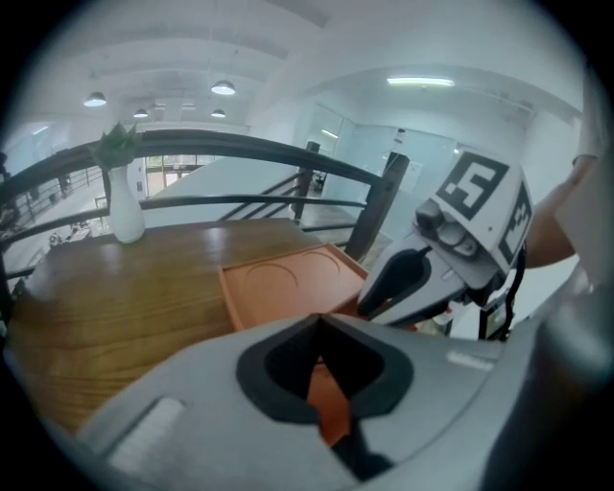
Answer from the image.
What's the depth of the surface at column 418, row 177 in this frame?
Approx. 2498 mm
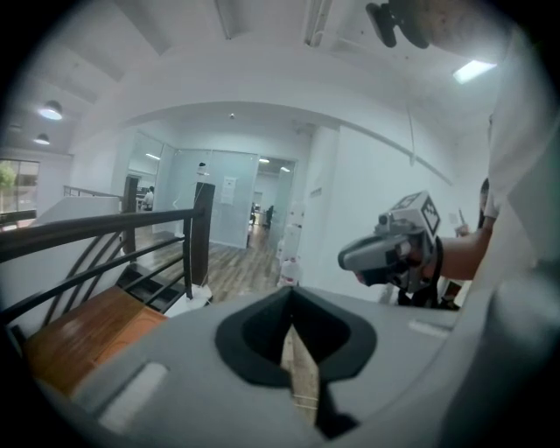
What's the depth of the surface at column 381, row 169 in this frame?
Approx. 1253 mm
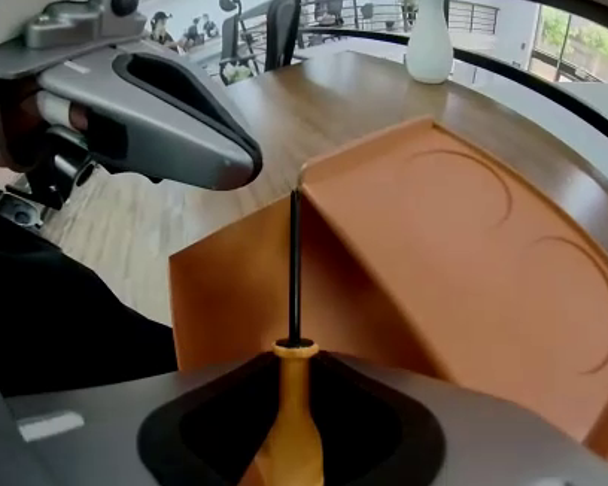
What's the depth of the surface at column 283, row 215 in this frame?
Approx. 182 mm
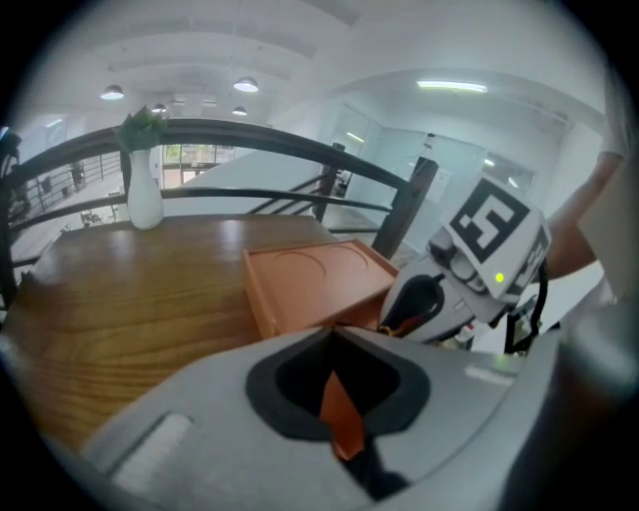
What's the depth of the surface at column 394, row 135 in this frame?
Approx. 3012 mm
